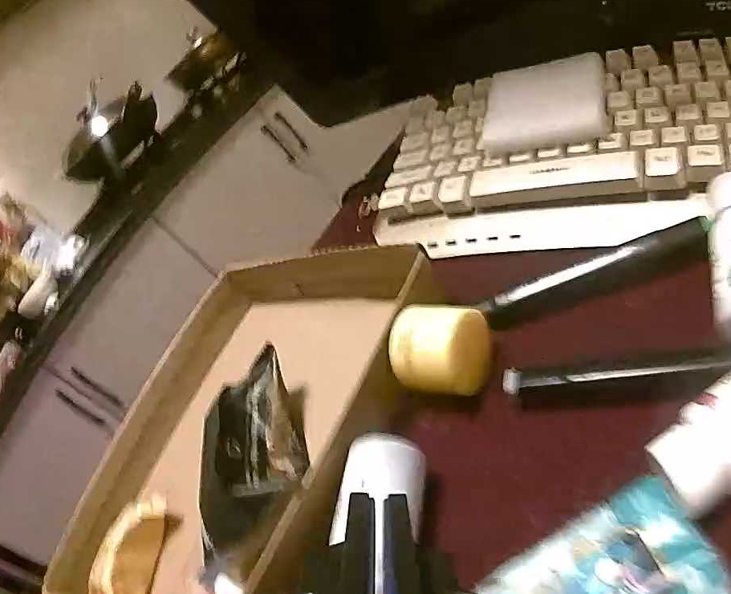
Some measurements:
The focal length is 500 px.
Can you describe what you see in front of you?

I see a dark red tabletop with a shallow cardboard box holding a black packet and an orange-yellow item, surrounded by a yellow cylindrical object, black pens or markers, white containers, a teal packet and a keyboard, with kitchen cabinets and a counter in the background.

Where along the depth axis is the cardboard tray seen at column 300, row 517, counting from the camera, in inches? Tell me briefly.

I'd say 7.6 inches.

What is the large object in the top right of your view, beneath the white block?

It is a light-coloured computer keyboard.

